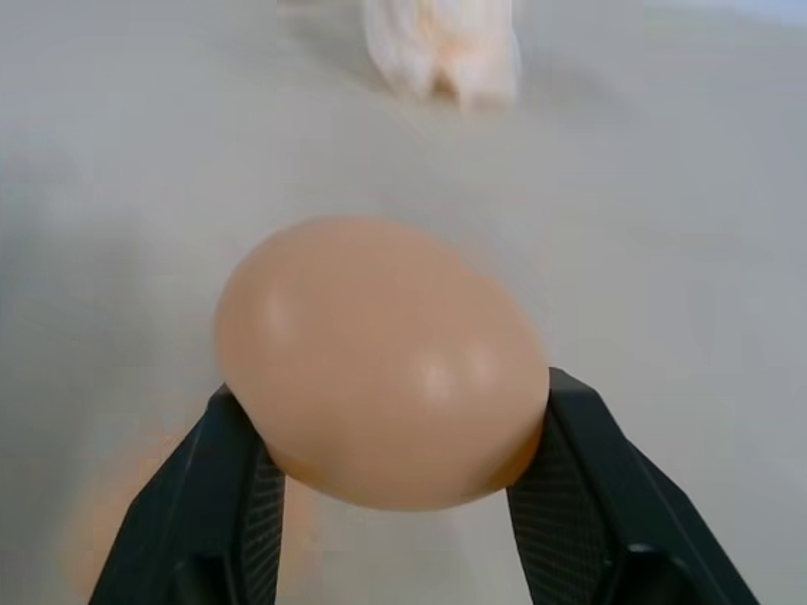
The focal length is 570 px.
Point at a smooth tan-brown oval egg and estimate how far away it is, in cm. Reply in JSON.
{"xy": [384, 361], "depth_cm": 6.7}
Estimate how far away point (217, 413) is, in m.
0.074
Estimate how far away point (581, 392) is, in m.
0.079
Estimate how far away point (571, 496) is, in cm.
6.7
